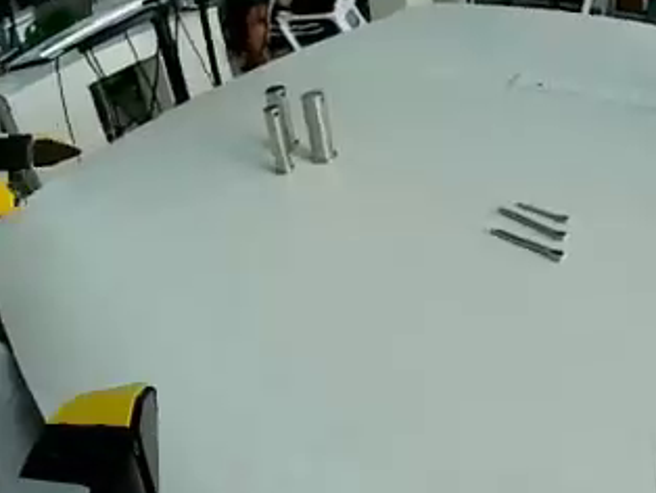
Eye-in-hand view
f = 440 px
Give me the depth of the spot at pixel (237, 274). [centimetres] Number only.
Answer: 27.4
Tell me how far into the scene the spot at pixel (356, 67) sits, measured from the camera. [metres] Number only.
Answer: 0.552
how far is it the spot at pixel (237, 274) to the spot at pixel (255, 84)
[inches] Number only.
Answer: 14.7
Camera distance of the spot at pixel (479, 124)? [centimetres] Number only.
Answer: 37.9
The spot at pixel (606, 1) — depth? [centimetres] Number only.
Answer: 349.1
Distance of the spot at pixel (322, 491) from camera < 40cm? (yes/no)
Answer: yes
